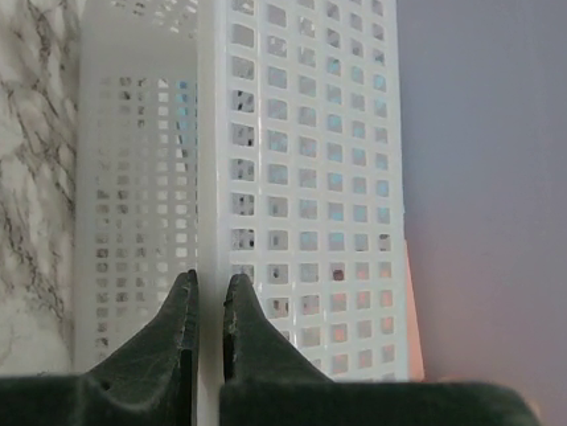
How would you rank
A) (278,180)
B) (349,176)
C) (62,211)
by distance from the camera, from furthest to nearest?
(62,211)
(349,176)
(278,180)

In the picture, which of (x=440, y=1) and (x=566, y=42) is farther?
(x=440, y=1)

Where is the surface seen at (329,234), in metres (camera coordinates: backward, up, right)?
(-0.185, -0.008, 0.016)

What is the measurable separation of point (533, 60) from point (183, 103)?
398 millimetres

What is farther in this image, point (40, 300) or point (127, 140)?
point (127, 140)

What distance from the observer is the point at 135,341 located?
9.1cm

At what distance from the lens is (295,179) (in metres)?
0.17

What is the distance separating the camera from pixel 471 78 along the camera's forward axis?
61.0 cm

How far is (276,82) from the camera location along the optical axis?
0.17m

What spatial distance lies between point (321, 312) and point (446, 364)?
22.77 inches

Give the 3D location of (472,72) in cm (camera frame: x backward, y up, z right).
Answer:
(-60.7, 16.0, 21.4)

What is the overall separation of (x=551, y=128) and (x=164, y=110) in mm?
424

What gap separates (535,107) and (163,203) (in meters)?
0.43

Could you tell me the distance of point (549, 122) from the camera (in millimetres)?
578

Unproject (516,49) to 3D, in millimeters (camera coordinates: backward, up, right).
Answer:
(-579, 177, 251)

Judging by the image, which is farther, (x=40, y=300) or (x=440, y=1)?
(x=440, y=1)

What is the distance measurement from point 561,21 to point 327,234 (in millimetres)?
500

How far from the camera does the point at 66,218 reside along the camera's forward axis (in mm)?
359

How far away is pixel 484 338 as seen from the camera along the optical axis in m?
0.66

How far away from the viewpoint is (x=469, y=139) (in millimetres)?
624

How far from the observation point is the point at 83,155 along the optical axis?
360 millimetres

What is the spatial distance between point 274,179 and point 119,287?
9.21 inches

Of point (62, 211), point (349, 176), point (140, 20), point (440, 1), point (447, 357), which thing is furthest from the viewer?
point (447, 357)
